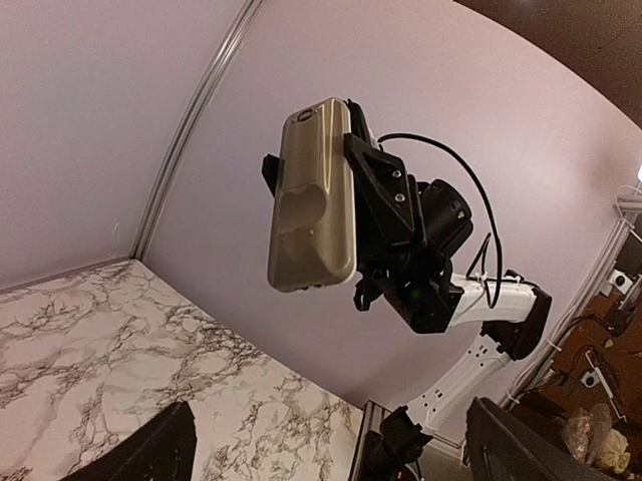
Q: As seen in the photo, which lies farther from the camera: the surface at (x=261, y=342) or the surface at (x=90, y=167)?
A: The surface at (x=261, y=342)
Q: Let me check the distance from the surface at (x=317, y=249) to the surface at (x=90, y=167).
A: 63.7 cm
Q: Tell me how far into the scene the surface at (x=246, y=116) sits, measured from the camera.
A: 74.8 cm
Q: how far between the surface at (x=604, y=134) and the surface at (x=246, y=116)
A: 84.5 cm
